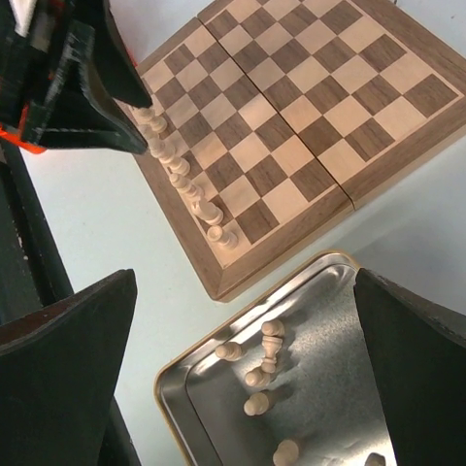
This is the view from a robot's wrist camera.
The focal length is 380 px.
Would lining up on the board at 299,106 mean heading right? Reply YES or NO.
YES
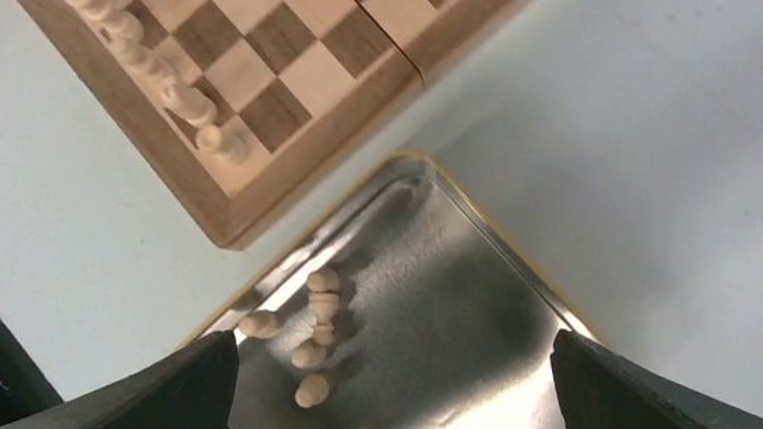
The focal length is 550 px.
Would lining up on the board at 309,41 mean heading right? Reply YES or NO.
NO
